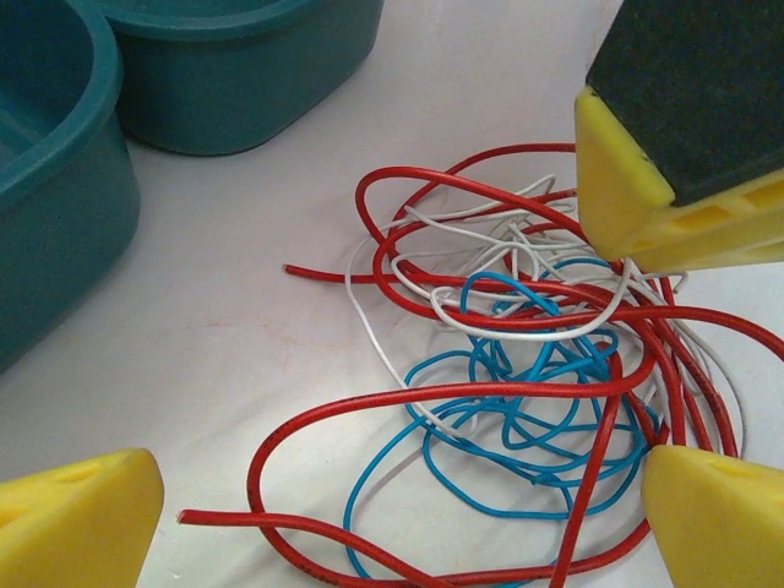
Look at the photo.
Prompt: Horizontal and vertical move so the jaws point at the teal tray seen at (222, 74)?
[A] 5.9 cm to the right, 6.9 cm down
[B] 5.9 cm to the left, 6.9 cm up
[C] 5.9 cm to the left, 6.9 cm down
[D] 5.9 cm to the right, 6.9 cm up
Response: B

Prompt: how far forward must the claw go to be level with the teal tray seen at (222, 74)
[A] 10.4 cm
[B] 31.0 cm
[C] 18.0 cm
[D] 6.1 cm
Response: A

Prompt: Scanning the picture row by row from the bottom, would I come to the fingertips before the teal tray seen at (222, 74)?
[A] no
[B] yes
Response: B

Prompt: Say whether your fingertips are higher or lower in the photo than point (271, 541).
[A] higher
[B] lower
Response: A

